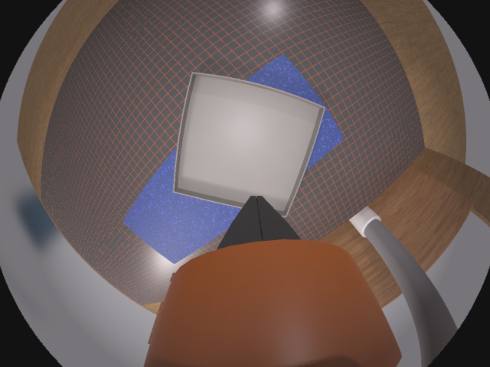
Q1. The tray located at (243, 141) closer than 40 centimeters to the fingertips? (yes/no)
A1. Yes

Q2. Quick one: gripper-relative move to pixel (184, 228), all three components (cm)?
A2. 18.2 left, then 21.3 down, then 22.3 forward

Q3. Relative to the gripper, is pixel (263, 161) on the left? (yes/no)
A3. No

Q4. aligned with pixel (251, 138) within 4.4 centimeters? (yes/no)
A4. Yes

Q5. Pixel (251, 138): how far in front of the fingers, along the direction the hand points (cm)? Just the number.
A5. 21.9

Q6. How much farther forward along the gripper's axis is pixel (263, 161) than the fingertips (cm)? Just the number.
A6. 22.0

